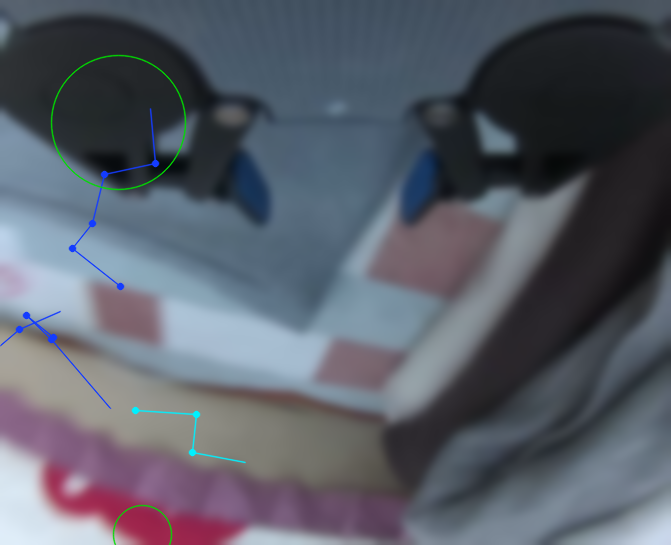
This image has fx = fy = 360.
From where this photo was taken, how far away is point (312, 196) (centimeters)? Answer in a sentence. The camera's distance to point (312, 196) comes out to 21.3cm.
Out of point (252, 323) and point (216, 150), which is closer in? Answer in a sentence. Looking at point (252, 323) and point (216, 150), what sits nearer the lens is point (216, 150).
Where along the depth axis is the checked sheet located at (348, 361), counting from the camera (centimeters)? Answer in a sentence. The checked sheet located at (348, 361) lies at roughly 31.9cm from the camera.
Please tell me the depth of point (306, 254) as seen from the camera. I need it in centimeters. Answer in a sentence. From where the picture was taken, point (306, 254) is about 24.0cm away.
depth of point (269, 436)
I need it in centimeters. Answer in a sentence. In this image, the depth of point (269, 436) is roughly 31.2cm.
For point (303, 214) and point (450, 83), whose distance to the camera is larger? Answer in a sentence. Of point (303, 214) and point (450, 83), the more distant from the viewpoint is point (303, 214).
